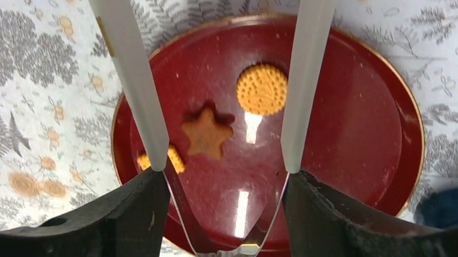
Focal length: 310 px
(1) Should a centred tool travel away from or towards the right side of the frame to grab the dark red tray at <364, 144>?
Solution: towards
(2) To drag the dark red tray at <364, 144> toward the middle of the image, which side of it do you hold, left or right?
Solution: left
